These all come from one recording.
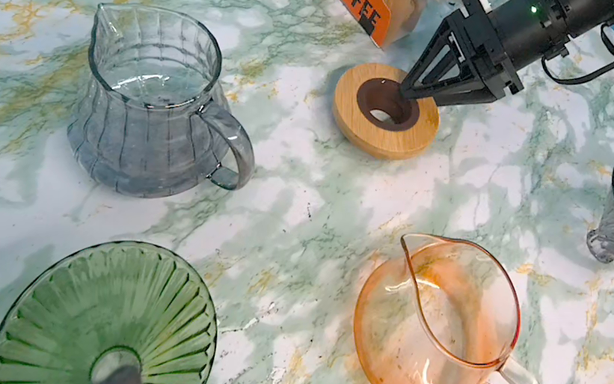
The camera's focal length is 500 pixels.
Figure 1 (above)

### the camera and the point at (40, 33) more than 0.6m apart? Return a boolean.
false

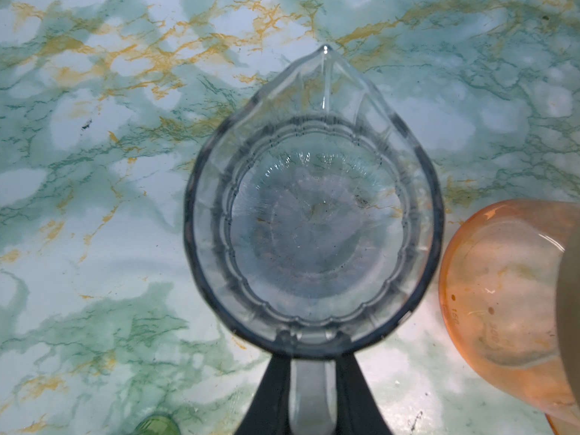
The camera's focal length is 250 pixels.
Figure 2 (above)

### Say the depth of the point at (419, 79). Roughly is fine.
0.17m

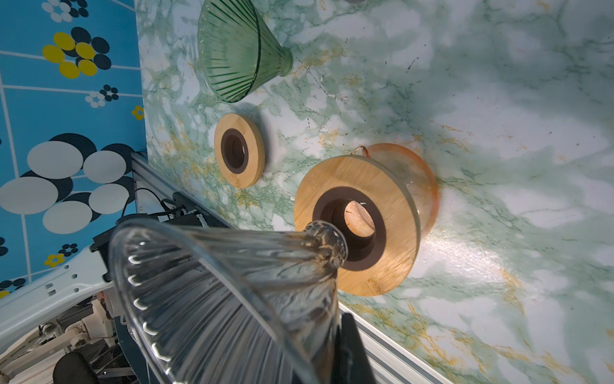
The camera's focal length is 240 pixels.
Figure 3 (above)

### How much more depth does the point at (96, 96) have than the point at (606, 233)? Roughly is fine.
0.41m

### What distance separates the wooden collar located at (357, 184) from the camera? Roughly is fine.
0.16m

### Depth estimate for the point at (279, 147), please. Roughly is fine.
0.33m

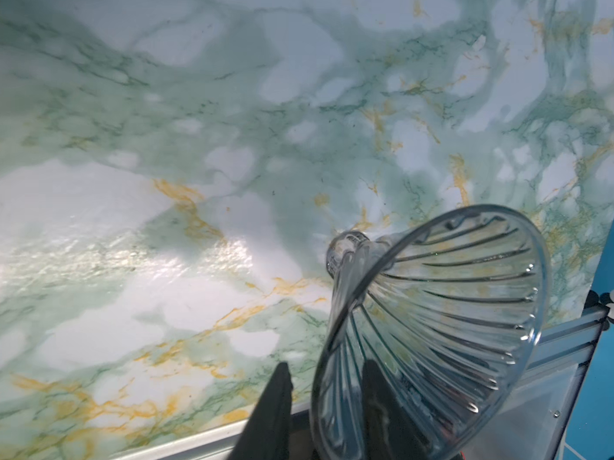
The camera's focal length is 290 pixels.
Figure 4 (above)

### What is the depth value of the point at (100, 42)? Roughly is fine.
0.11m

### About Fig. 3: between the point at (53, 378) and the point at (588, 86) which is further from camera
the point at (53, 378)

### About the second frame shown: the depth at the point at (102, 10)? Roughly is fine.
0.20m

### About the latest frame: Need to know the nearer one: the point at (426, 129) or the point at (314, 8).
the point at (314, 8)

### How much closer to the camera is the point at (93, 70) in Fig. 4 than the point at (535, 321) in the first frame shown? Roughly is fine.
0.31m

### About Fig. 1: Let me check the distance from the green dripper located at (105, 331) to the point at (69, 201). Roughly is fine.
0.10m

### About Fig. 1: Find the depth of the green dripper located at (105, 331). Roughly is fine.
0.33m

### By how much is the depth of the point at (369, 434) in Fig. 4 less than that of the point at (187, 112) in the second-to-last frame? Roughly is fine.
0.38m

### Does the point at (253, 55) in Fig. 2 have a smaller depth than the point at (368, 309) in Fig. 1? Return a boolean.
true

